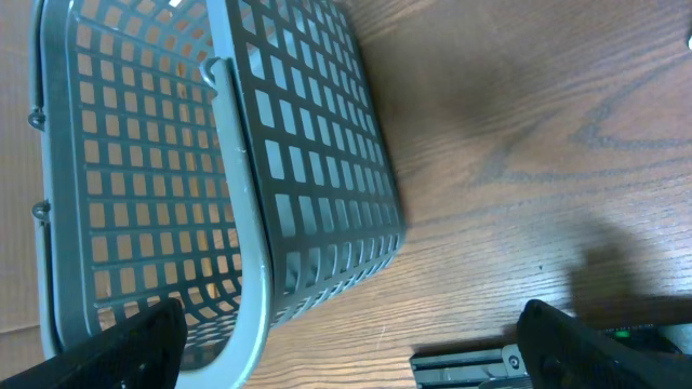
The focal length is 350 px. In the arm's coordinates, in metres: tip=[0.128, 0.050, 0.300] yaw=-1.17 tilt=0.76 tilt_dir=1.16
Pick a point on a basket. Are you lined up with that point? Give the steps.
Basket: pixel (202, 115)
Where the gripper would land if lowered vertically: (515, 247)
Offset right in the picture ~ -0.346 m
Offset up in the picture ~ 0.157 m
Picture right, in the arm's axes = (cos(yaw), sin(yaw)) = (cos(-1.17), sin(-1.17)) = (0.390, -0.921)
Picture up, in the arm's axes = (-sin(yaw), cos(yaw)) = (0.921, 0.390)
Move = offset right * picture right + offset up * picture up = -0.346 * (0.390, -0.921) + 0.157 * (0.921, 0.390) = (0.010, 0.380) m
New position = tip + move = (0.128, 0.050) + (0.010, 0.380) = (0.138, 0.430) m
Length of the move = sqrt(0.010**2 + 0.380**2) = 0.380 m
Lined up (within 0.02 m)? 0.380 >= 0.02, so no
